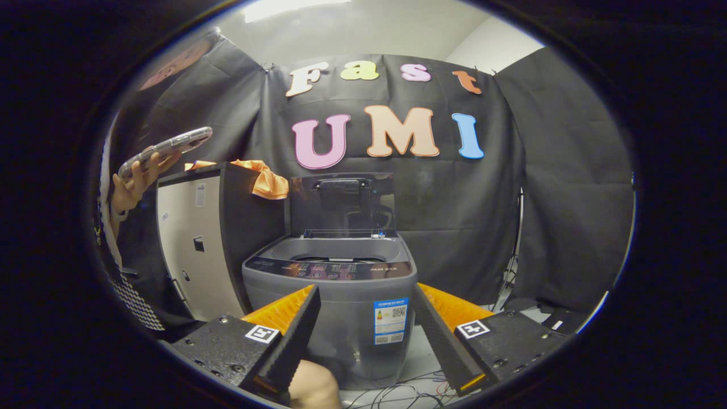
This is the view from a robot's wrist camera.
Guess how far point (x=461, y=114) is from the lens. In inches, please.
29.4
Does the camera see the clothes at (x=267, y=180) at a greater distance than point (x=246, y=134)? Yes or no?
No.
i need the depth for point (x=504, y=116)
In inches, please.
28.7
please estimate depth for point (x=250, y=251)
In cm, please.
37.8
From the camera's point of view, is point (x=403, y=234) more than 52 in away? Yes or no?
No.
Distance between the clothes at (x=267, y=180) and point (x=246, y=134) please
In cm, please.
66.1
